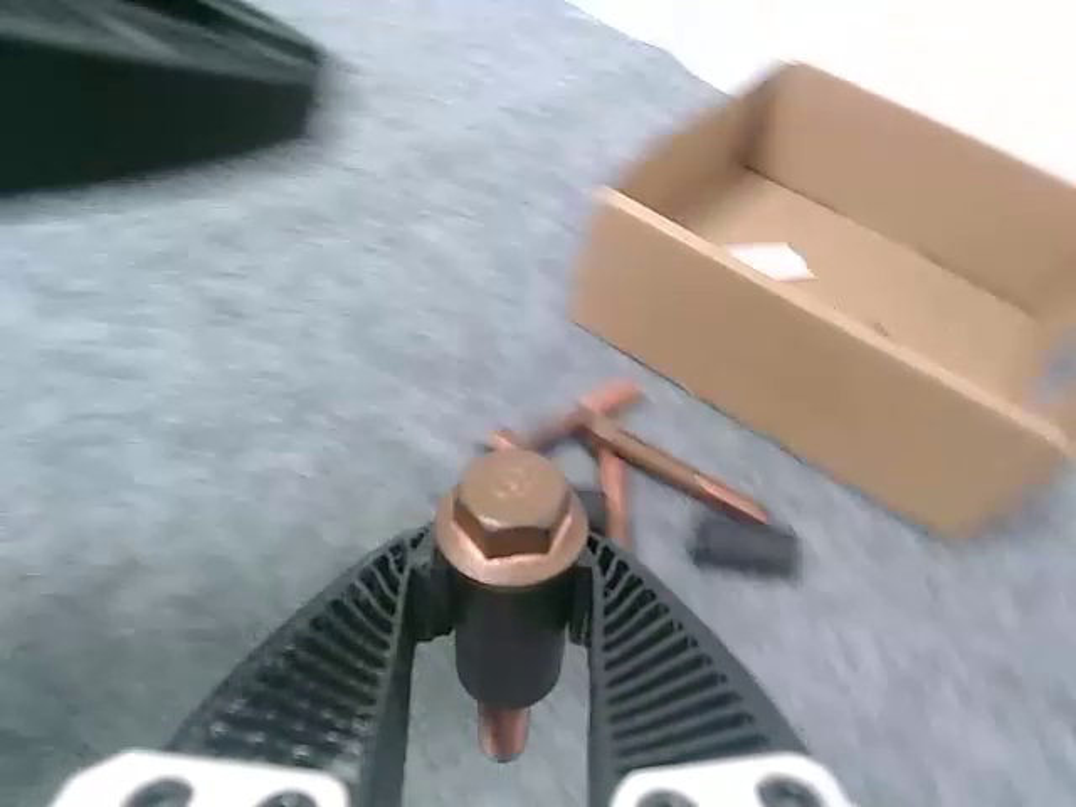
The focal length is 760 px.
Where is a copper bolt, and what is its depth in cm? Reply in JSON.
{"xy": [607, 436], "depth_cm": 28.4}
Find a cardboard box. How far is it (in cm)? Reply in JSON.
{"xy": [910, 365], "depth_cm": 25.5}
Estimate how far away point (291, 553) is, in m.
0.251
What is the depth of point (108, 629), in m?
0.226
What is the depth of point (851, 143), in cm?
40.5
